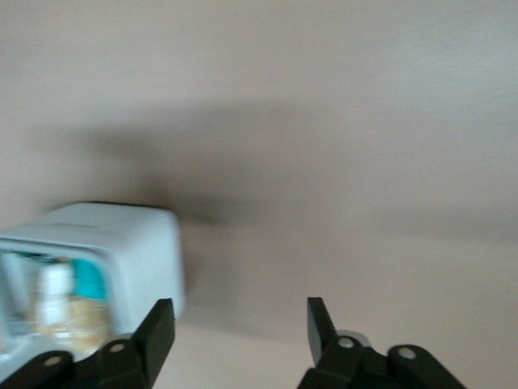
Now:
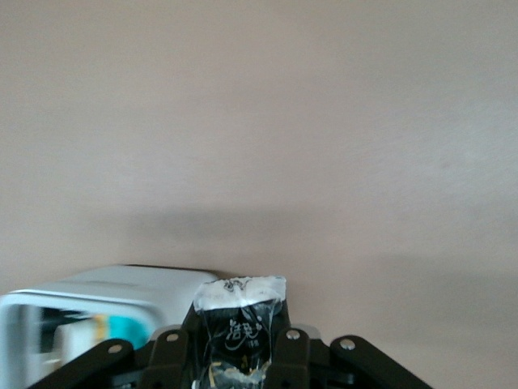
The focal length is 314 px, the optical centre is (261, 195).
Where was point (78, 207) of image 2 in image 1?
[37, 146]
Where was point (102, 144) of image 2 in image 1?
[49, 82]
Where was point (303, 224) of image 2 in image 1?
[251, 170]
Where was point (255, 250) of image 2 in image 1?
[207, 191]
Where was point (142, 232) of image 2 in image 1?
[102, 173]
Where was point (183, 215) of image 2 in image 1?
[139, 158]
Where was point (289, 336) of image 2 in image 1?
on the gripper
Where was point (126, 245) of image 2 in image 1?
[89, 184]
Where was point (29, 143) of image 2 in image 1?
out of view
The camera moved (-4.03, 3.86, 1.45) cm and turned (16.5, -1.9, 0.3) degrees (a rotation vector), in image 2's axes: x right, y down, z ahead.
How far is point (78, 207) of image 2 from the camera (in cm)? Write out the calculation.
Match in image 1: (37, 146)
Lens distortion: small
Without the rotation = (37, 146) rotated by (-16.5, 1.9, -0.3) degrees = (53, 238)
Disparity in y = 238 − 207 = 31 px
Pixels from centre = 238 − 195 = 43 px
Depth = (focal length × move down − pixels from centre × move ahead) / disparity = (314 × 3.86 − 43 × 1.45) / 31 = (1212.04 − 62.35) / 31 = 1149.69 / 31 = 37.1 cm
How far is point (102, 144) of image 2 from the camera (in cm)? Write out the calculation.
Match in image 1: (49, 82)
Lens distortion: small
Without the rotation = (49, 82) rotated by (-16.5, 1.9, -0.3) degrees = (75, 179)
Disparity in y = 179 − 144 = 35 px
Pixels from centre = 179 − 195 = -16 px
Depth = (focal length × move down − pixels from centre × move ahead) / disparity = (314 × 3.86 − (-16) × 1.45) / 35 = (1212.04 − (-23.2)) / 35 = 1235.24 / 35 = 35.3 cm
